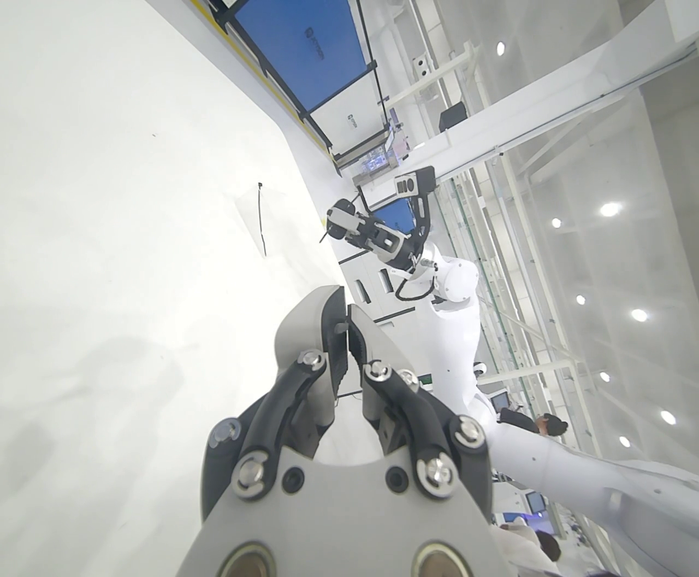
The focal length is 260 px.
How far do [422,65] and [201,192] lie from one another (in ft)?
15.90

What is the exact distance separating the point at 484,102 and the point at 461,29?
1104 mm

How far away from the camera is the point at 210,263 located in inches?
10.75

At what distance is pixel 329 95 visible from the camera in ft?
8.76

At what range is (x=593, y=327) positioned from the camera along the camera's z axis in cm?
347.0

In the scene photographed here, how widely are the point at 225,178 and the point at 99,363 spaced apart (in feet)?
0.96

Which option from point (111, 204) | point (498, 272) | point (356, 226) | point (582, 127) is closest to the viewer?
point (111, 204)

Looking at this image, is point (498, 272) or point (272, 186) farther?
point (498, 272)

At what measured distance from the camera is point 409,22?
3.27m

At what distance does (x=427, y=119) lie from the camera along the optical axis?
3930 mm

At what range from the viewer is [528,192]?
3.90m

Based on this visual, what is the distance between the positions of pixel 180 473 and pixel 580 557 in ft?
18.02

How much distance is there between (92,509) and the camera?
127 mm

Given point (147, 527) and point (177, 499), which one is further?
point (177, 499)

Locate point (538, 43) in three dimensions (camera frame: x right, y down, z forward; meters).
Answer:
(2.065, -2.776, 2.448)

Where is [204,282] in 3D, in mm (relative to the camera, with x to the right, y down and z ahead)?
(-144, -24, 256)

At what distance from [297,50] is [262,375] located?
2884mm

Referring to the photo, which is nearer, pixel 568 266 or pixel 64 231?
pixel 64 231

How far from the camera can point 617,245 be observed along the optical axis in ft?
8.82

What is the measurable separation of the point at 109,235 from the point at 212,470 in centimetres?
21.4

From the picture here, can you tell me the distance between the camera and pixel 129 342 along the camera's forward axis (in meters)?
0.18

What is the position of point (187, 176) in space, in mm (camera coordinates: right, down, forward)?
(-181, -148, 283)

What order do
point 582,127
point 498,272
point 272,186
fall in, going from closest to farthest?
point 272,186 → point 582,127 → point 498,272
